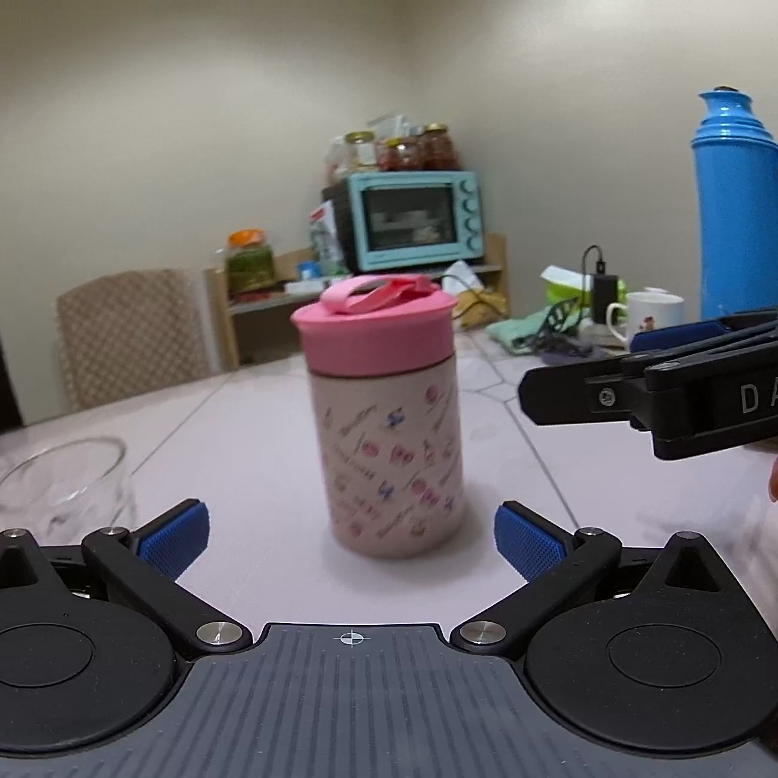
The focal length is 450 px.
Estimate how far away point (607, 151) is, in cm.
85.2
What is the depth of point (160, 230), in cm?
123.9
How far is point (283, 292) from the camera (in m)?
1.185
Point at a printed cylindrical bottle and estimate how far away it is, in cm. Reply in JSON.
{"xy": [380, 355], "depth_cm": 20.7}
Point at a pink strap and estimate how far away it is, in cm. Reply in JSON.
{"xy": [394, 290], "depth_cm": 23.6}
